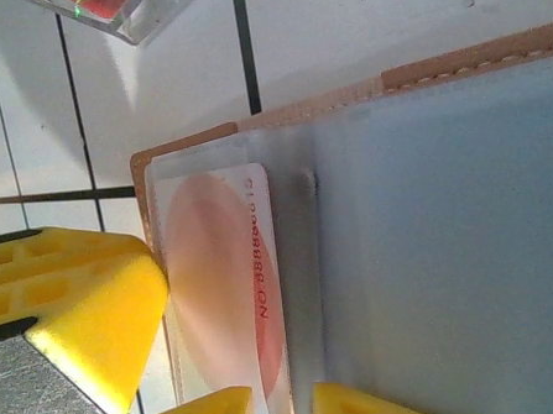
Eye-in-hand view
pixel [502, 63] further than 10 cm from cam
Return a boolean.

false

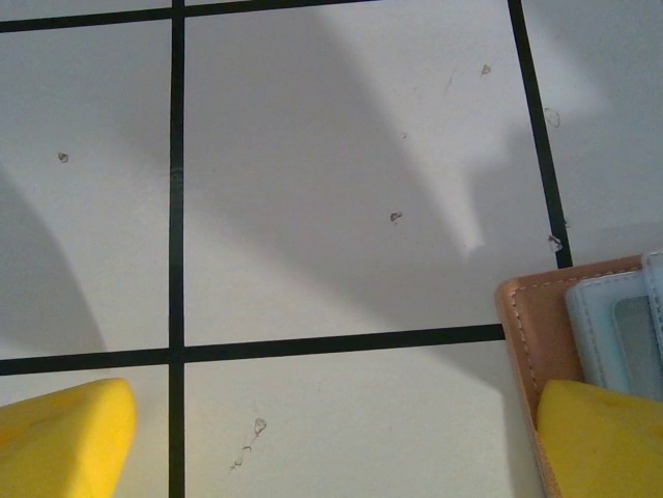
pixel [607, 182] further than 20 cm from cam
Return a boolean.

false

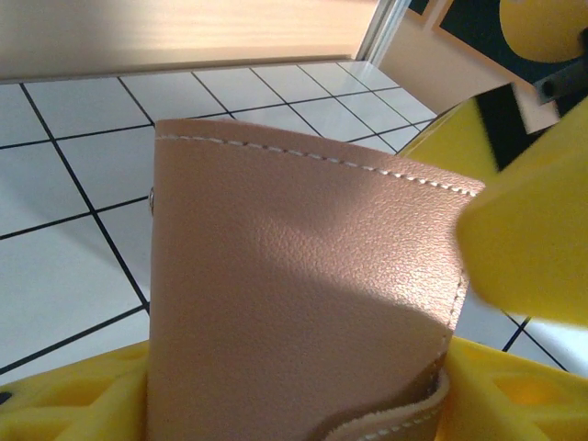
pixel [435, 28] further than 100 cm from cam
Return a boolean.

false

